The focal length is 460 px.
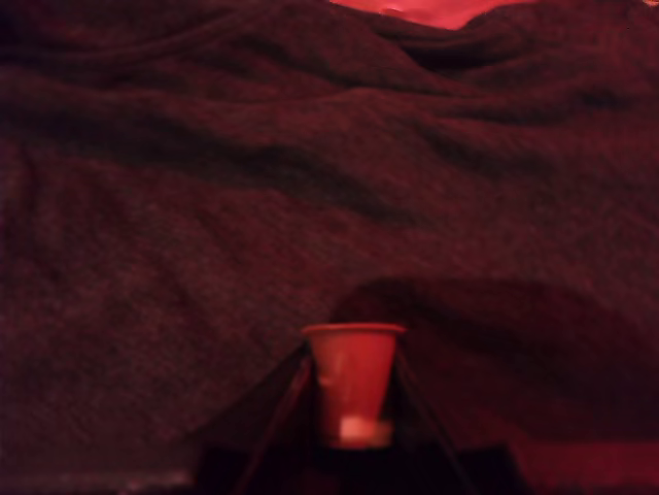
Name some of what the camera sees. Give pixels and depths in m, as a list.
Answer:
- orange-copper capsule (350, 381): 0.108 m

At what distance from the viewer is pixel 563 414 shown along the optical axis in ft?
0.429

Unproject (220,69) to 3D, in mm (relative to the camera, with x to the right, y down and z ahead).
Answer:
(-45, -73, 187)

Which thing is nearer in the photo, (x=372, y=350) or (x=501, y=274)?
(x=372, y=350)

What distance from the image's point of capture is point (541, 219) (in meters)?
0.165

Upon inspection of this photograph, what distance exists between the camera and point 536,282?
15.3 centimetres

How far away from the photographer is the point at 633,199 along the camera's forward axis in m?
0.165

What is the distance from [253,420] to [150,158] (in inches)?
4.64

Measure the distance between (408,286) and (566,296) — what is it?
51 millimetres

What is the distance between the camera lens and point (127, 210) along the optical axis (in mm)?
156

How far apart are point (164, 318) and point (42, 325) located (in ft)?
0.102

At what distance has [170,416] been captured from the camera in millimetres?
117

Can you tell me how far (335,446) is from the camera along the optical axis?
105mm

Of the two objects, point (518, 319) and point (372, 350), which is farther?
point (518, 319)

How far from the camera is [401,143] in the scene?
167 millimetres

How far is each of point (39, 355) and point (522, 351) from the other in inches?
5.29

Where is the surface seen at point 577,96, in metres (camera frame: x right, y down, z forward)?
(0.098, -0.062, 0.187)

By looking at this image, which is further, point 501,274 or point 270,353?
point 501,274
